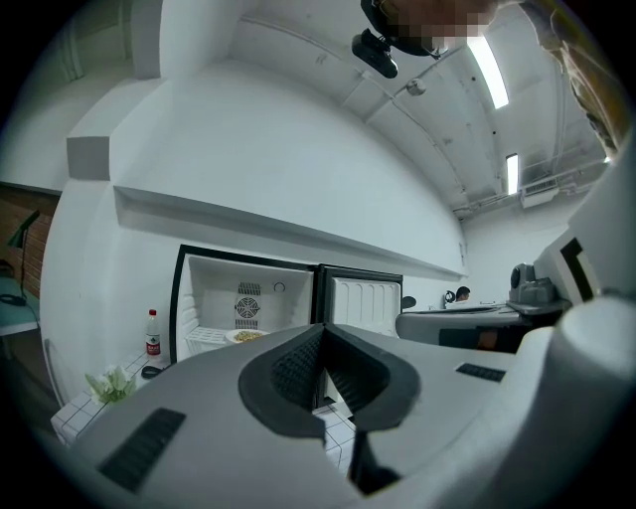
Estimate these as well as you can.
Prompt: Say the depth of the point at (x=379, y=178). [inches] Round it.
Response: The point at (x=379, y=178) sits about 48 inches away.

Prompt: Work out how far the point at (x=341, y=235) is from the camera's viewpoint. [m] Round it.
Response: It's 0.86 meters away.

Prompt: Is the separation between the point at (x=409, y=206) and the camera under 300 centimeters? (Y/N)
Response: Y

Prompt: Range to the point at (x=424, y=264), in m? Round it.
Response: 1.53 meters, roughly.

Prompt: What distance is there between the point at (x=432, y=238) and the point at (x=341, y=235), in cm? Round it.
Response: roughly 156 centimeters

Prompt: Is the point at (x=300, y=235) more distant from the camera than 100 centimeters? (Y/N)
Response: N

